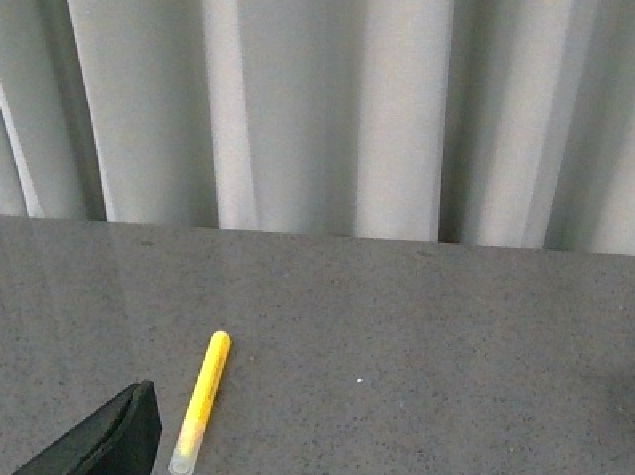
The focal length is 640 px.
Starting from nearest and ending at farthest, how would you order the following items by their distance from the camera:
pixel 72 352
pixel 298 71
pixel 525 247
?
1. pixel 72 352
2. pixel 298 71
3. pixel 525 247

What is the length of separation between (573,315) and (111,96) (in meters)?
0.472

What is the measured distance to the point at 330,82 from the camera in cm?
62.6

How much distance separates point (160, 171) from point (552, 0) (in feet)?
1.347

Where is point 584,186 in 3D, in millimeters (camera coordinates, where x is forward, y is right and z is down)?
(673, 287, -55)

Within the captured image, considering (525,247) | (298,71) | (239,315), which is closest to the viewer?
(239,315)

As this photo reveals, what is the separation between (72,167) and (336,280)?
1.047 feet

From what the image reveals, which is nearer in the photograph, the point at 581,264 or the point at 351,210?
the point at 581,264

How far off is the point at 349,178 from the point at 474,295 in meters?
0.186

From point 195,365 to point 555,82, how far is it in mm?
399

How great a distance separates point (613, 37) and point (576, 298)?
9.74 inches

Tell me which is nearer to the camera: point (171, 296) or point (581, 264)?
point (171, 296)

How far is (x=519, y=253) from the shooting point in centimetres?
66.2

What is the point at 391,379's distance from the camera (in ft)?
1.570

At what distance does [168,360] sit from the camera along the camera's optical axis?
1.630ft

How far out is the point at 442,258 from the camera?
0.650 meters

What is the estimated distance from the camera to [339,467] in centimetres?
40.2

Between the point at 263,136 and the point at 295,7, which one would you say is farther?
the point at 263,136

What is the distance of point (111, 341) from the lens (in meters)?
0.518

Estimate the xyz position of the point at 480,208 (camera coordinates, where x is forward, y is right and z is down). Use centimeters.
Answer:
(66.6, 17.2, -3.0)

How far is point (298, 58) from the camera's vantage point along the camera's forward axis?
60.1cm

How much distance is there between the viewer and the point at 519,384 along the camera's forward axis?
1.556 ft

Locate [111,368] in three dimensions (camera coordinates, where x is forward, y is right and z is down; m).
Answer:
(0.487, -0.156, 0.100)
